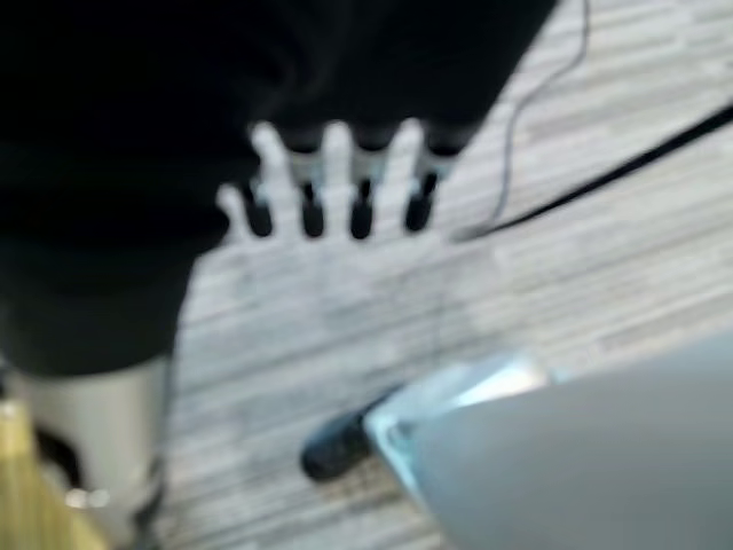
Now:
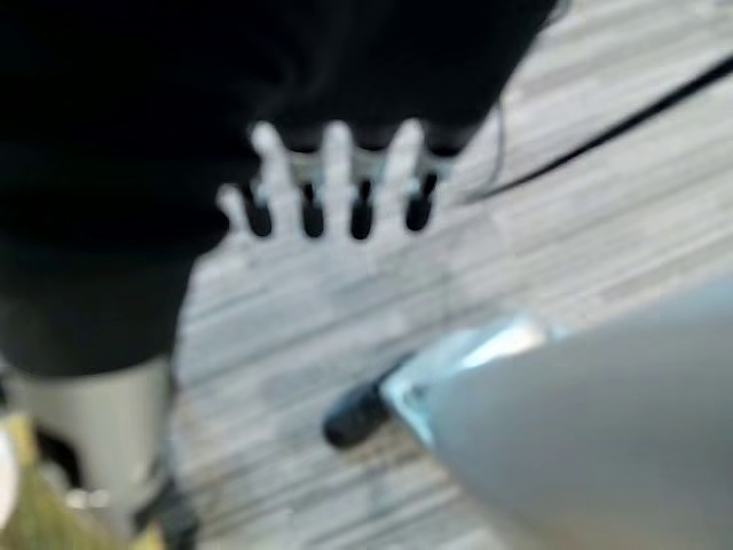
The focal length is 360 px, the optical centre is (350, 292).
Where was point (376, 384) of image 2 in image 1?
[360, 415]
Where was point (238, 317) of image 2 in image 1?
[226, 332]
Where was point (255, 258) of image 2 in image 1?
[251, 272]
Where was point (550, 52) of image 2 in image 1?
[560, 98]
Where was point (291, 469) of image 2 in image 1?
[263, 498]
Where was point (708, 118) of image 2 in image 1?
[715, 173]
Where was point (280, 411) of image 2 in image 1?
[257, 435]
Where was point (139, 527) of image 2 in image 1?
on the gripper
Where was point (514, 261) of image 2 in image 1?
[513, 299]
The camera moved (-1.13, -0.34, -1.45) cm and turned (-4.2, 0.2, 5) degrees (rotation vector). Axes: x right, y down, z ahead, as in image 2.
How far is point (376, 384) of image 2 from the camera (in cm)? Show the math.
Same point in image 1: (360, 415)
Lens distortion: small
With the camera's turn undone = (360, 415) rotated by (4.2, -0.2, -5) degrees = (368, 385)
Disparity in x = 368 - 376 = -8 px, too small to triangulate
Depth ≈ 53.4 cm
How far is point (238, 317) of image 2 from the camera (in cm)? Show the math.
Same point in image 1: (226, 332)
Lens distortion: small
With the camera's turn undone = (226, 332) rotated by (4.2, -0.2, -5) degrees = (228, 316)
Disparity in x = 228 - 238 = -10 px
Pixels from centre = 228 - 350 = -122 px
Depth = (focal length * move right - pixels from centre * move ahead) / disparity = (360 * (-1.13) - (-122) * (-1.45)) / (-10) = (-406.8 - 176.9) / (-10) = -583.7 / (-10) = 58.4 cm
